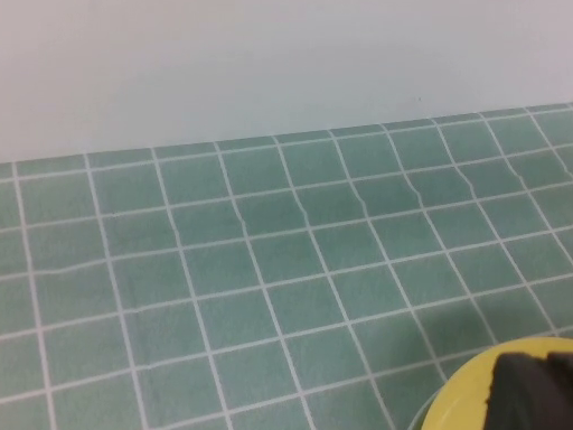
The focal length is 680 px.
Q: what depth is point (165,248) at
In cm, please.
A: 52.0 cm
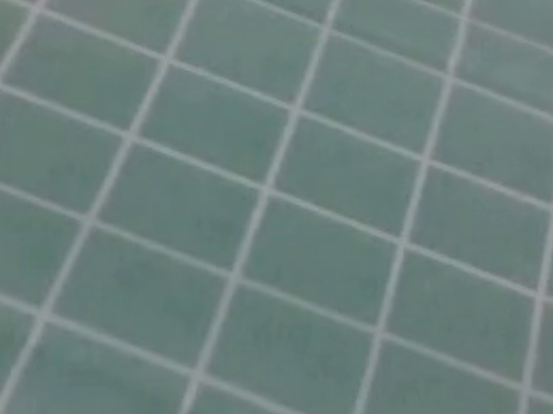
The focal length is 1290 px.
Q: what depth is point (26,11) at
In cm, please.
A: 48.8 cm
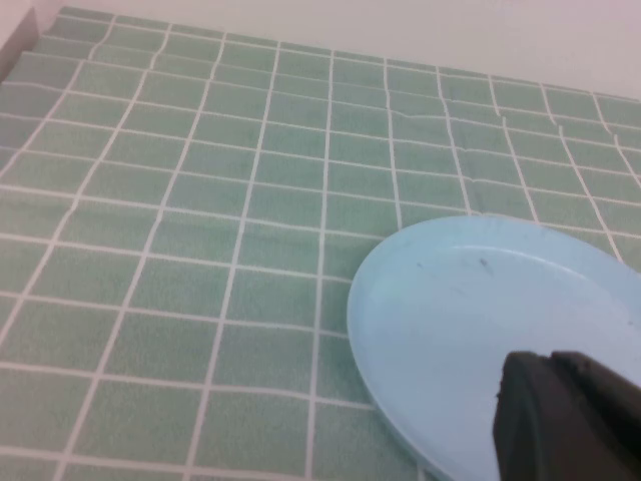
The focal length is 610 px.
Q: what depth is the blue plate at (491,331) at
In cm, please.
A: 34.3 cm
